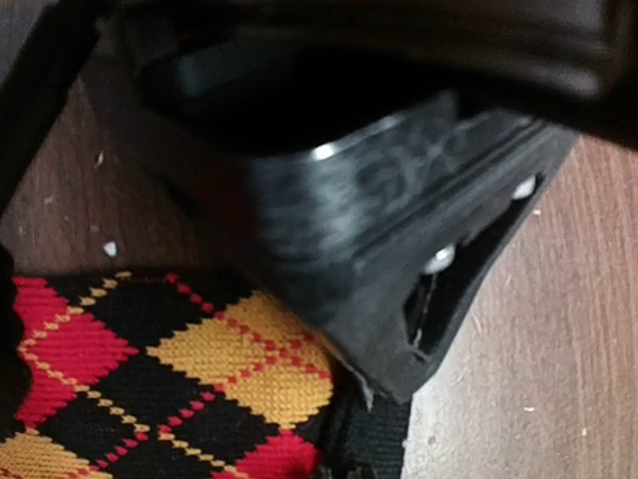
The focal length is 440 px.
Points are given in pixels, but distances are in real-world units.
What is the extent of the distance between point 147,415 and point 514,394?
0.355 ft

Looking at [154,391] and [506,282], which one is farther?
[506,282]

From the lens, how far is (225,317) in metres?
0.103

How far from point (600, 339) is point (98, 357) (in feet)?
0.532

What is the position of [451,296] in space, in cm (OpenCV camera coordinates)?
(2.7, 1.2, 8.7)

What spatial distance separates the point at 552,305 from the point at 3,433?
167 mm

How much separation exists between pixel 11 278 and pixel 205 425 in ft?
0.200

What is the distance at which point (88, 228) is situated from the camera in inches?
3.81

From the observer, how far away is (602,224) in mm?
139

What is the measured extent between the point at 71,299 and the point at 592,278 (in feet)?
0.535

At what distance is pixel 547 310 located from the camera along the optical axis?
13.0 cm

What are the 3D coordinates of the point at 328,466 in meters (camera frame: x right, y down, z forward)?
(0.002, 0.057, 0.101)

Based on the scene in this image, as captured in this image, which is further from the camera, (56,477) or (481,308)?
(481,308)

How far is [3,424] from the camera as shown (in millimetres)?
86

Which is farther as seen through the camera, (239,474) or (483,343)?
(483,343)

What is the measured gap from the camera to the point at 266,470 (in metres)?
0.100

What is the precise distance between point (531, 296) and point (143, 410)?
117 millimetres

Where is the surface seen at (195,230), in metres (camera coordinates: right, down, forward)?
(-0.030, -0.002, 0.104)

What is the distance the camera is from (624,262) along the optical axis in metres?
0.142

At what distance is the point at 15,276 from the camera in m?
0.091

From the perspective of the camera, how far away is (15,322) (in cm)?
9.0
